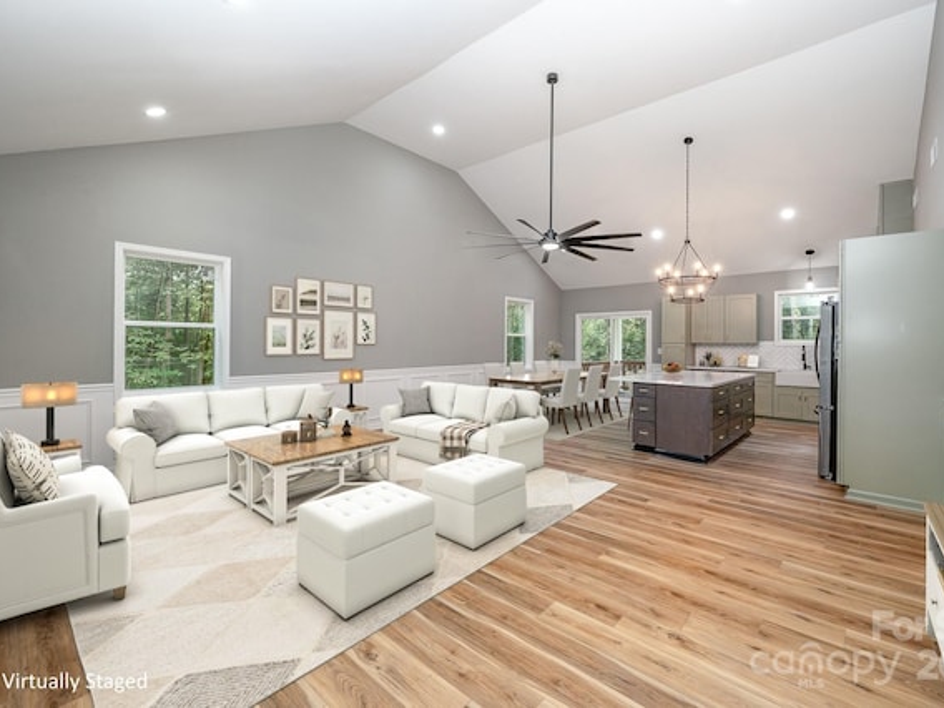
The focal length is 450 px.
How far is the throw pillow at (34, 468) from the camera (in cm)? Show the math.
Edges: (11, 431), (29, 504)
True span ≈ 37.2 cm
Span in pixels = √((29 − 11)² + (504 − 431)²) = 75 px
Distance from the camera = focal length × true span ÷ span in pixels = 450 × 37.2 ÷ 75 = 223.2 cm
